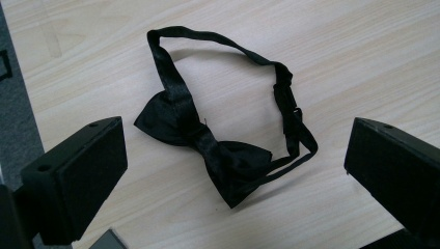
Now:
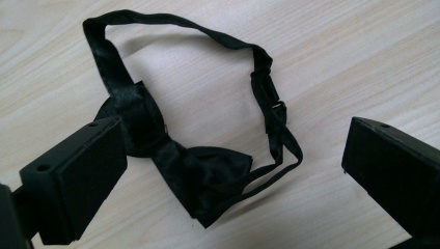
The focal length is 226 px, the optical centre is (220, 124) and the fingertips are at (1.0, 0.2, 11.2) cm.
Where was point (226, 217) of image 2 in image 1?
[246, 203]
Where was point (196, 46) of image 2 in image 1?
[229, 60]
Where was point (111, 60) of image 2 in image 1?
[167, 63]
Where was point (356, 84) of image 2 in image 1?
[356, 100]
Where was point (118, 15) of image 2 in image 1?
[175, 29]
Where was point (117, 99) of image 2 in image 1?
[172, 93]
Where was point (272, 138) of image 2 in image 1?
[289, 137]
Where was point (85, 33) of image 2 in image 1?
[148, 41]
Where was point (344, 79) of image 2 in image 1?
[346, 96]
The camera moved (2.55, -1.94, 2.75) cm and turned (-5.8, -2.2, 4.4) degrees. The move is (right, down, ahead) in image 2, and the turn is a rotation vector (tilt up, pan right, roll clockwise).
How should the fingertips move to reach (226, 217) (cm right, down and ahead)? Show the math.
Same point in image 1: (246, 203)
Lens distortion: small
With the camera's turn undone = (246, 203) rotated by (5.8, 2.2, -4.4) degrees = (259, 176)
Shift in y = 176 - 217 = -41 px
Pixels from centre = 176 - 124 = 52 px
Depth = (focal length × move down - pixels from centre × move ahead) / shift = (226 × (-1.94) - 52 × 2.75) / (-41) = (-438.44 - 143) / (-41) = -581.44 / (-41) = 14.2 cm
Right of the camera = (x - centre x) × depth / focal length = (226 - 220) × 14.2 / 226 = 0.4 cm
Down from the camera = (y - centre y) × depth / focal length = (217 - 124) × 14.2 / 226 = 5.8 cm
From the fingertips = (right, down, depth) - fingertips = (0.4, 5.8, 14.2) - (1.0, 0.2, 11.2) = (-0.6, 5.6, 3.0) cm
Would closing now pinch that exact spot? no
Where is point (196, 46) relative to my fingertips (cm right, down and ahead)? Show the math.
Same point in image 1: (229, 60)
Lens distortion: small
With the camera's turn undone = (229, 60) rotated by (5.8, 2.2, -4.4) degrees = (232, 33)
Shift in x = 232 - 196 = 36 px
Pixels from centre = 232 - 220 = 12 px
Depth = (focal length × move right - pixels from centre × move ahead) / shift = (226 × 2.55 - 12 × 2.75) / 36 = (576.3 - 33) / 36 = 543.3 / 36 = 15.1 cm
Right of the camera = (x - centre x) × depth / focal length = (196 - 220) × 15.1 / 226 = -1.6 cm
Down from the camera = (y - centre y) × depth / focal length = (46 - 124) × 15.1 / 226 = -5.2 cm
From the fingertips = (right, down, depth) - fingertips = (-1.6, -5.2, 15.1) - (1.0, 0.2, 11.2) = (-2.6, -5.4, 3.9) cm
Would closing now pinch that exact spot? no
